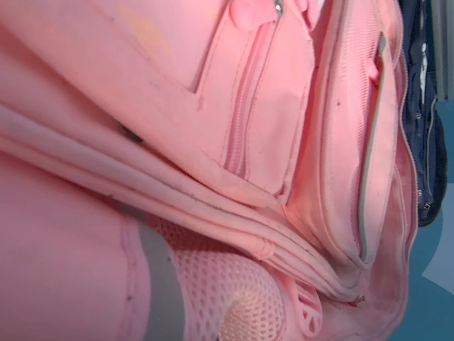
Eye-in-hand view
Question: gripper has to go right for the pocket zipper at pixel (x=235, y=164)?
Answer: Yes.

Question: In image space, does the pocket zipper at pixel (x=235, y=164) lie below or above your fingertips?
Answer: Above.

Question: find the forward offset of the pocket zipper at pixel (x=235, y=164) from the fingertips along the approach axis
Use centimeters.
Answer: 3.1

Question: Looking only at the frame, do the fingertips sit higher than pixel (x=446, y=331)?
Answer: Yes.

